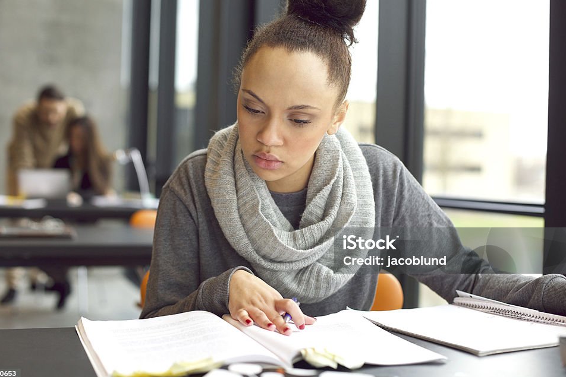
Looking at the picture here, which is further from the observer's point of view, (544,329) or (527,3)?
(527,3)

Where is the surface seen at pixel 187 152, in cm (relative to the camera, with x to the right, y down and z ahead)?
(-84, -31, 557)

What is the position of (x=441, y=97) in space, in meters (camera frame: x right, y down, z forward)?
(0.61, -0.35, 2.43)

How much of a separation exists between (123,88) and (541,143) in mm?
5287

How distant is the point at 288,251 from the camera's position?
1.26 m

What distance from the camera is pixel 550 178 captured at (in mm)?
1559

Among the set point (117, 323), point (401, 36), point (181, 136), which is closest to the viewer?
point (117, 323)

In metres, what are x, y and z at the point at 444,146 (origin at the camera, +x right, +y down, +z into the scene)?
(0.62, -0.16, 2.44)

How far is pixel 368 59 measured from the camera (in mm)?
2532

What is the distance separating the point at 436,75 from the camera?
7.97ft

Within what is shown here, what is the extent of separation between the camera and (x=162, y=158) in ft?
20.3

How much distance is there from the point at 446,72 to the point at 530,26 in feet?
1.44

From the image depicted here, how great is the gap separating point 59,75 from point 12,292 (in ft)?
7.66

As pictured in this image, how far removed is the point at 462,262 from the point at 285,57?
0.58 meters

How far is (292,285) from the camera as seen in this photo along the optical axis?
1305 mm

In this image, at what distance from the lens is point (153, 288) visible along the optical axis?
1295 millimetres

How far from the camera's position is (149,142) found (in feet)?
21.5

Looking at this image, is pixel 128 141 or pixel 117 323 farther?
pixel 128 141

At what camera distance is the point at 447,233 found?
1428mm

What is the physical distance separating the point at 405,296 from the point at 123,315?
265 cm

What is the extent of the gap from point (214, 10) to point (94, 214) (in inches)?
63.6

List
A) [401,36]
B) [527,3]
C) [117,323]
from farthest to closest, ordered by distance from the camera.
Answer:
[401,36] → [527,3] → [117,323]

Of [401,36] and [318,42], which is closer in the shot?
[318,42]
